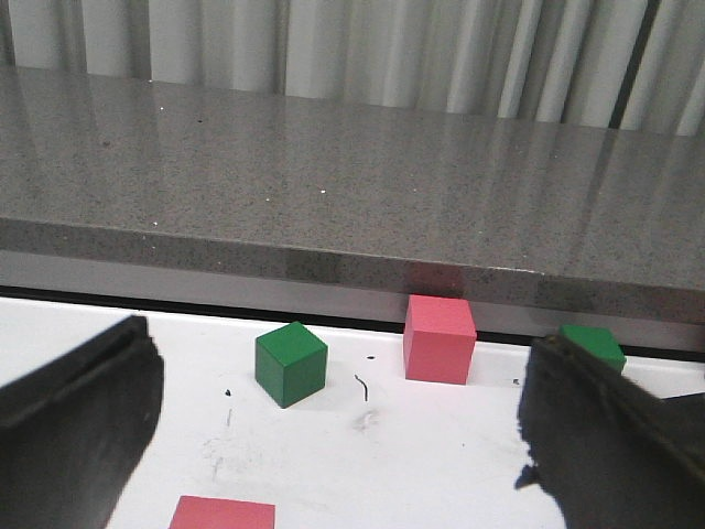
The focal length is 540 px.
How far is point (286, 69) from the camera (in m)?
1.085
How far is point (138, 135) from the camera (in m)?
0.800
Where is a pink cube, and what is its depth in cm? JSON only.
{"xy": [438, 330], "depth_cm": 50.3}
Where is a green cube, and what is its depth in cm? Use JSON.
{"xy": [290, 353], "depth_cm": 47.2}
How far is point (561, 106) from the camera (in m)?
1.096
